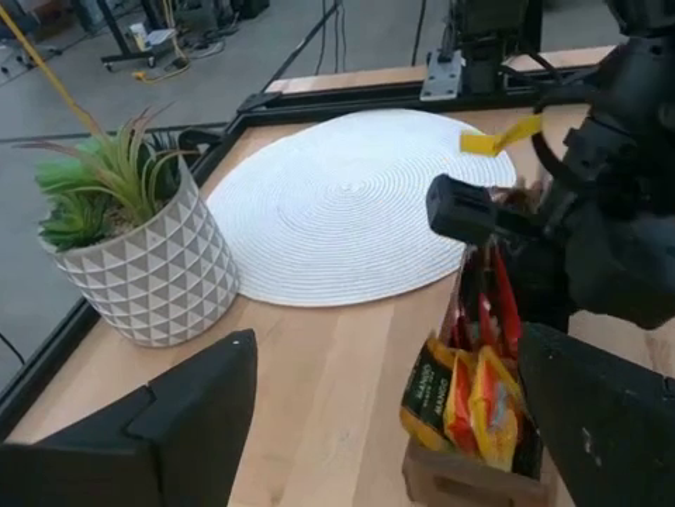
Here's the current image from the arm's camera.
side shift to align with the potted green plant located at (132, 240) - 6.5 inches left
the potted green plant located at (132, 240) forward distance from tips along the approach axis - 8.9 inches
